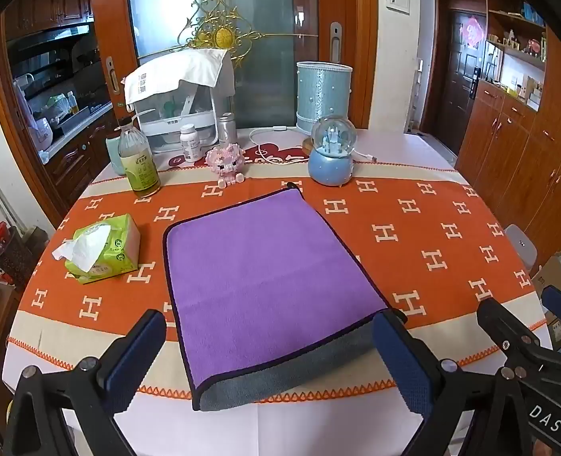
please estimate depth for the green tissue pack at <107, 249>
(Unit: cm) 32.7cm.
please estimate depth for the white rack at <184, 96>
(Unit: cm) 58.2cm.
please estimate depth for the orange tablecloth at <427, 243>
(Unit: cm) 41.4cm.
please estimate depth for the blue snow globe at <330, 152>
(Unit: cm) 49.6cm.
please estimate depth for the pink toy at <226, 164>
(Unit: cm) 51.0cm.
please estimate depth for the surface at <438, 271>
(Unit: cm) 36.8cm.
